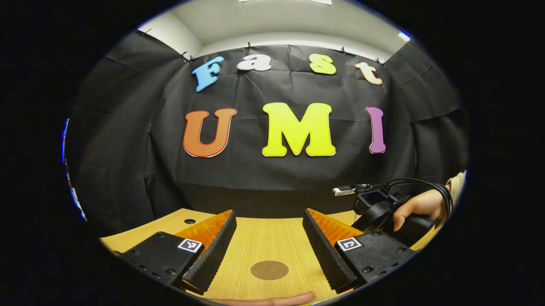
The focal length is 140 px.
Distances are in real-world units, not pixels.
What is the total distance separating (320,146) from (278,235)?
1.497 feet

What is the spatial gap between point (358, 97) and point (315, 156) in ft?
1.671

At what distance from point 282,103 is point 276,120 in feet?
0.368

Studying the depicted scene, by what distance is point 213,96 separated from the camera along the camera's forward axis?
0.627 metres

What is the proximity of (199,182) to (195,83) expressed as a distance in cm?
66.8

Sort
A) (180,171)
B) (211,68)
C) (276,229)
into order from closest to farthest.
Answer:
1. (276,229)
2. (180,171)
3. (211,68)

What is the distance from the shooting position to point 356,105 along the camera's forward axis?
0.604 meters

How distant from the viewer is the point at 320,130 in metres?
0.597

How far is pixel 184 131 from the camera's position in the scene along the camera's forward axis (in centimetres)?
59.7

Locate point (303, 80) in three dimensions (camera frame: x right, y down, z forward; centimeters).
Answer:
(18.4, -48.1, 63.6)

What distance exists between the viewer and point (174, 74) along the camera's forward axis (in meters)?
0.567

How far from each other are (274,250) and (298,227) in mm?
190

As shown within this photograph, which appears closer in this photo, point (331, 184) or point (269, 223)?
point (269, 223)

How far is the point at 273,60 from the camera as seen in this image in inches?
25.88

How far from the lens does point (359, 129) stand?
1.920 ft

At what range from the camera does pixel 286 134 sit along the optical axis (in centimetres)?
59.7

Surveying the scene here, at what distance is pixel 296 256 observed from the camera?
269 mm

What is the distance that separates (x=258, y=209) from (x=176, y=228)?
36.5 centimetres

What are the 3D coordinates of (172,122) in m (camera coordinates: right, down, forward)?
(-0.517, -0.203, 0.565)

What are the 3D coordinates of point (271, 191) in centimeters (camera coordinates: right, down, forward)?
(0.6, 17.3, 57.0)

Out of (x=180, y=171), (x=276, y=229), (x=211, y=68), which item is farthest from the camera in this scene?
(x=211, y=68)

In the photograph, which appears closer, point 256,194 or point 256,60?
point 256,194
